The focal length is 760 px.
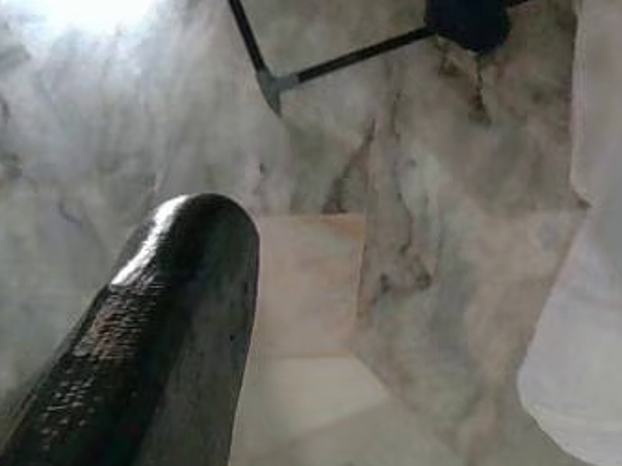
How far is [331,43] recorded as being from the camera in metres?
1.167

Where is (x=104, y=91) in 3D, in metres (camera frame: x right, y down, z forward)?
(-0.323, -0.225, 1.220)

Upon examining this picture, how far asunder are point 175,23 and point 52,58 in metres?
0.212

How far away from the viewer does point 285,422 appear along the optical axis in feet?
2.659

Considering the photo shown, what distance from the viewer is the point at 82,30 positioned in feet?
4.403

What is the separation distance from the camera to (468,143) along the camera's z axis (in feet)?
3.201

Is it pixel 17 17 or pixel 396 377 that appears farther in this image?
pixel 17 17

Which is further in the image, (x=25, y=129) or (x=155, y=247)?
(x=25, y=129)

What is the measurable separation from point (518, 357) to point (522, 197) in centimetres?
21.6

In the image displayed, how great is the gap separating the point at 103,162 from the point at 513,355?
65.4 cm

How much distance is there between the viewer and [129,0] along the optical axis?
4.493 ft

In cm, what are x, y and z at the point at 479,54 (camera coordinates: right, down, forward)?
(24.9, -26.5, 107.3)

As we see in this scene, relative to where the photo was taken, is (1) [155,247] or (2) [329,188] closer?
(1) [155,247]

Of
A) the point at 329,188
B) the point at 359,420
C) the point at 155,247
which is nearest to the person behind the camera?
the point at 155,247

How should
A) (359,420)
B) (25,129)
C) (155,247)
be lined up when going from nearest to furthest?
(155,247), (359,420), (25,129)

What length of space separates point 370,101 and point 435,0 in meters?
0.169

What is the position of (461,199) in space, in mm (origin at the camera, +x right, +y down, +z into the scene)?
(189, -42, 925)

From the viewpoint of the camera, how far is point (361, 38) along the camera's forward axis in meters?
1.161

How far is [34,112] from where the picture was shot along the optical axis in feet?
4.033

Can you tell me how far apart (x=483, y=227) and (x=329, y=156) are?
24.5cm

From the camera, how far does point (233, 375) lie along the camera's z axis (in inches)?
3.56

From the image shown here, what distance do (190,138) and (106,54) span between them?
0.956 ft

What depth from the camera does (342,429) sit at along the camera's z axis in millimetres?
790
